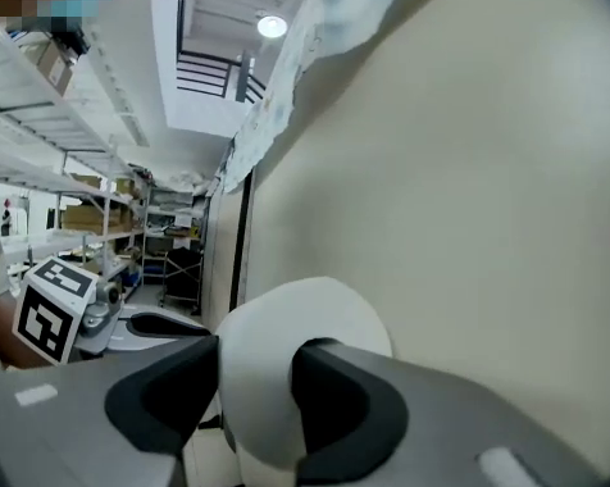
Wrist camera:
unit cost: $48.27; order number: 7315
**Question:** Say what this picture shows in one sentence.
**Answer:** The picture shows a close-up of a gripper holding something white beside a pale flat surface, with shelving full of boxes in the background.

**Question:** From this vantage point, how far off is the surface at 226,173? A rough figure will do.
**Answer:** Around 1164 mm.

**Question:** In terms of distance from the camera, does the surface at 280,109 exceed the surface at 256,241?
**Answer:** No.

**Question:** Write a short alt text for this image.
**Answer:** A robotic gripper grasps a white object in a room lined with storage shelves.

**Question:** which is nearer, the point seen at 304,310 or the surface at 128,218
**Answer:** The point seen at 304,310.

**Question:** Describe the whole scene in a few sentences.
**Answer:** A gripper with black-tipped fingers holds a rounded white object next to a large pale surface. On the left, a second device carries a cube with black-and-white markers, in front of white metal shelves stacked with boxes. A dark railing and a round light can be seen up above.

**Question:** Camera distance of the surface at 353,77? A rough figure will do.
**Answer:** Around 180 mm.

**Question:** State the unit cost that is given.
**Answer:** The unit cost is $48.27.

